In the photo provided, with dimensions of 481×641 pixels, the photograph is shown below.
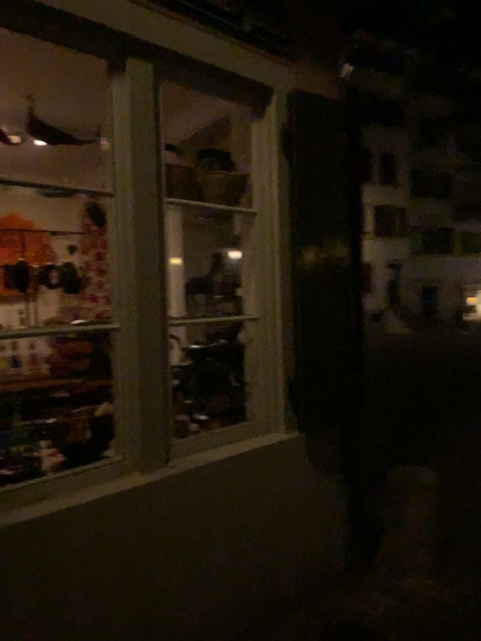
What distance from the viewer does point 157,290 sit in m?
1.96

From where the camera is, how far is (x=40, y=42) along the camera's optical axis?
7.82 feet

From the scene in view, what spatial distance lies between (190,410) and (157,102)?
1.26m

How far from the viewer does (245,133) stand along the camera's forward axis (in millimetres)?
2943

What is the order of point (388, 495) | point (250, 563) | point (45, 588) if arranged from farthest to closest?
point (388, 495), point (250, 563), point (45, 588)

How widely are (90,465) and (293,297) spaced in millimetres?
1104

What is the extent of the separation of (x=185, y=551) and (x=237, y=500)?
300 millimetres

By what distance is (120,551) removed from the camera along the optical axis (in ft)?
5.90

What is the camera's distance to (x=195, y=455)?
82.9 inches

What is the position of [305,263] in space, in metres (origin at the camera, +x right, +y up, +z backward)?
(0.30, 0.23, -2.42)

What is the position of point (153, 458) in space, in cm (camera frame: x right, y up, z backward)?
(-32, -53, -197)

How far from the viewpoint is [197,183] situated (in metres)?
2.28

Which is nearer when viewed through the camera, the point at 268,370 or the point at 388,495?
the point at 268,370

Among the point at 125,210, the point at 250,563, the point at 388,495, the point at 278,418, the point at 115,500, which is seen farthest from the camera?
the point at 388,495

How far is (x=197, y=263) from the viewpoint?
11.7 feet

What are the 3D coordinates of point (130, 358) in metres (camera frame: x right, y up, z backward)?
(-0.40, -0.16, -1.97)

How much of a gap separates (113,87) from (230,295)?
42.5 inches

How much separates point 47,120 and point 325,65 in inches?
64.5

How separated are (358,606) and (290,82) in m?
2.37

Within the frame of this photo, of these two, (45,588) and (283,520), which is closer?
(45,588)

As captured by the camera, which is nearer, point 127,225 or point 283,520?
point 127,225

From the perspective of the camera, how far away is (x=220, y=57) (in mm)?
2158

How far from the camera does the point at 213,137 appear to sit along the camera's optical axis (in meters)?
3.39
